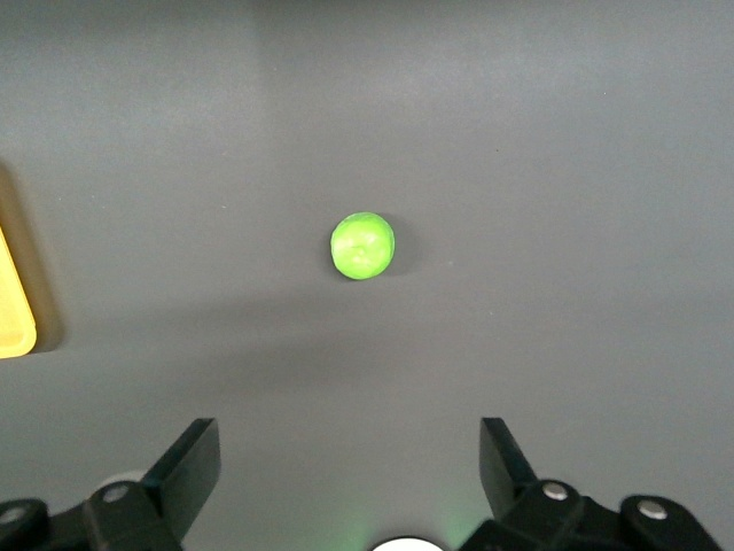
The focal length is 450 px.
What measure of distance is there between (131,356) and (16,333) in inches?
6.00

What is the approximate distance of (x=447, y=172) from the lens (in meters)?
0.530

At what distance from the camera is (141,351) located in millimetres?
603

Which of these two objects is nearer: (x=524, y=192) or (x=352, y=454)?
(x=524, y=192)

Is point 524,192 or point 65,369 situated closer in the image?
point 524,192

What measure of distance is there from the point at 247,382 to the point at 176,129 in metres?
0.339

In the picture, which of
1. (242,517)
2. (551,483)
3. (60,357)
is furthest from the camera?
(242,517)

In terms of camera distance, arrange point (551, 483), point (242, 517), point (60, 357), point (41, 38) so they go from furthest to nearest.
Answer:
point (242, 517), point (60, 357), point (41, 38), point (551, 483)

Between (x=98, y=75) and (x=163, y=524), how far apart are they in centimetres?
57.4

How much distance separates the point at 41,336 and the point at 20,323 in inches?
1.22

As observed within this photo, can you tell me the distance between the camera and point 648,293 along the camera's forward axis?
565mm

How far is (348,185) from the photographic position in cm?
53.7

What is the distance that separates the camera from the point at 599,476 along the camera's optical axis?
0.643 metres

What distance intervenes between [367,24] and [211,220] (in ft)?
0.960

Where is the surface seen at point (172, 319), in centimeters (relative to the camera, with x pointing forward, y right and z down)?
(58.9, -26.3, 5.6)

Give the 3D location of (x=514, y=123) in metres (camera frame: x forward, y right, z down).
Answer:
(0.513, 0.168, -0.179)

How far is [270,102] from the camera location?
1.680ft

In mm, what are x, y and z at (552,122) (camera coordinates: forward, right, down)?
(512, 211, -180)

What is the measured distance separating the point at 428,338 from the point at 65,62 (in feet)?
1.784

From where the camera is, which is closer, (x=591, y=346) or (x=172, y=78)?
(x=172, y=78)

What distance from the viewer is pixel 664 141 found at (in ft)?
1.688

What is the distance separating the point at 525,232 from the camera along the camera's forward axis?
548 millimetres

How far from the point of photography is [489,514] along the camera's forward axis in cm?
66.6
